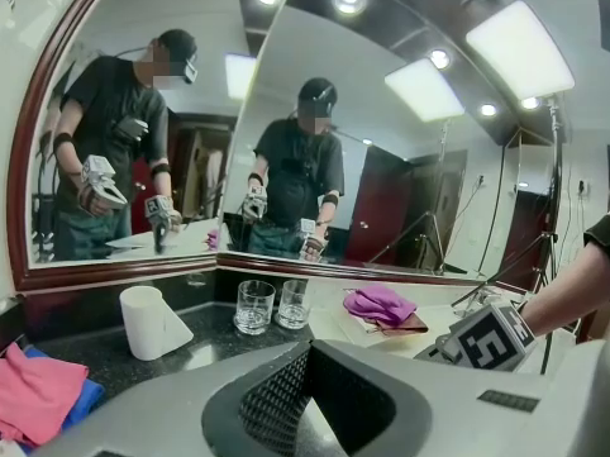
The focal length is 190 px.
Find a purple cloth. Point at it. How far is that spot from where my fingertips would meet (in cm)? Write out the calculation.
Where the fingertips would meet: pixel (322, 332), depth ≈ 11.0 cm
Purple cloth: pixel (371, 303), depth ≈ 43.6 cm
Ahead = object depth - fingertip depth = 43.6 - 11.0 = 32.6 cm
Right of the fingertips ≈ 14.1 cm
Down from the fingertips ≈ 8.8 cm
Straight-line distance = sqrt(ahead^2 + right^2 + down^2) = sqrt(32.6^2 + 14.1^2 + 8.8^2) = 36.6 cm
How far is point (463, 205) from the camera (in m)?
1.386
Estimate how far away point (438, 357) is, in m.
0.204
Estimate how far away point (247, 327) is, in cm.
36.3
